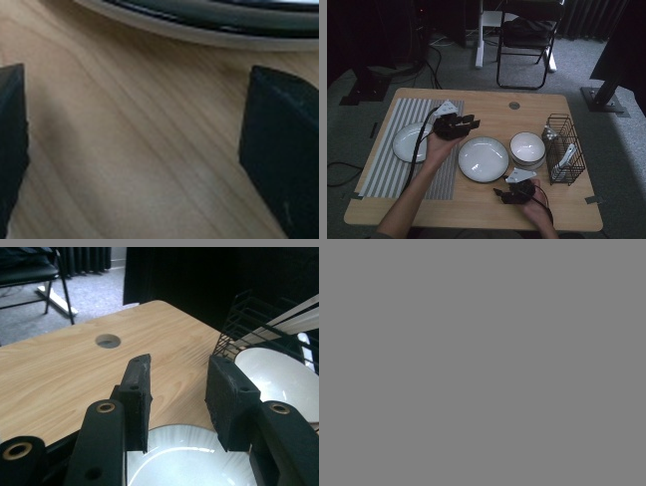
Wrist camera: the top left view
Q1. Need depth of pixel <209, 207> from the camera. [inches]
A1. Its depth is about 4.2 inches.

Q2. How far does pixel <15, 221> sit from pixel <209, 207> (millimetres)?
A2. Straight line: 44 millimetres.

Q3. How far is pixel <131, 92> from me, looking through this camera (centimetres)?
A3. About 11.6 centimetres from the camera.

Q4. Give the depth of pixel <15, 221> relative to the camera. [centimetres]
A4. Roughly 9.8 centimetres.

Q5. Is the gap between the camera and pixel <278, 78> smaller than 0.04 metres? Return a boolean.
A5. false

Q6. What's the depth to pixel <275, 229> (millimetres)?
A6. It's 106 millimetres away.

